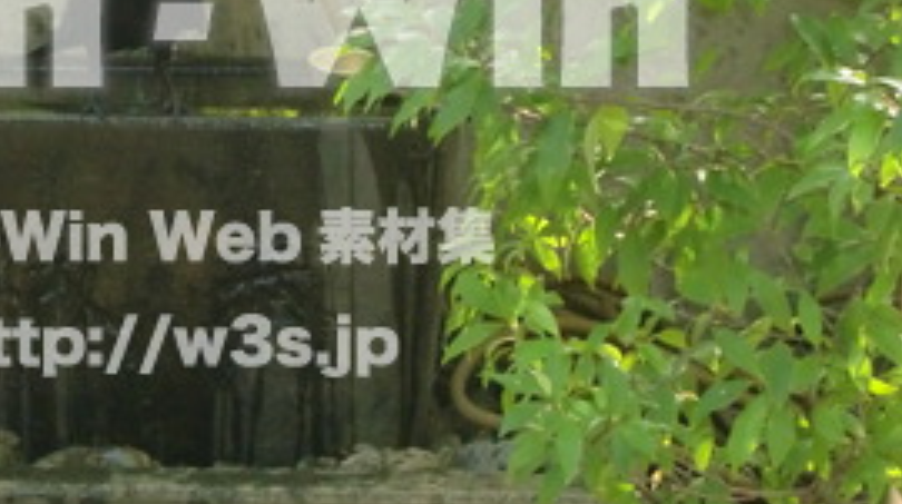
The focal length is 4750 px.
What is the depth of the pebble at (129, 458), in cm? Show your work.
Edges: (100, 459), (156, 461)
True span ≈ 8.6 cm
Apparent span = √((156 - 100)² + (461 - 459)²) = 56 px
Depth = focal length · true span / apparent span = 4750 · 8.6 / 56 = 729.5 cm
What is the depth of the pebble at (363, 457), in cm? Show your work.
Edges: (338, 465), (383, 465)
True span ≈ 7.0 cm
Apparent span = 383 - 338 = 45 px
Depth = focal length · true span / apparent span = 4750 · 7.0 / 45 = 738.9 cm
